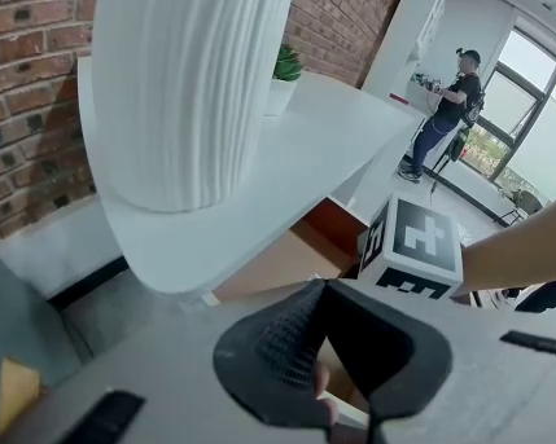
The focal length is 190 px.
Q: Which sits in front relative to the camera, the surface at (462, 171) or the white ribbed vase @ (197, 25)?
1) the surface at (462, 171)
2) the white ribbed vase @ (197, 25)
A: 2)
Q: Which sits in front relative to the camera, the surface at (392, 180) or the surface at (340, 188)?
1) the surface at (392, 180)
2) the surface at (340, 188)
A: 2)
Q: Which sits in front relative to the camera, the surface at (397, 38) or the surface at (472, 210)?
1) the surface at (397, 38)
2) the surface at (472, 210)
A: 1)
Q: Distance between the white ribbed vase @ (197, 25) and the surface at (392, 180) please
1) 0.53 meters
2) 2.24 meters
3) 1.09 meters
4) 4.62 meters
A: 2)
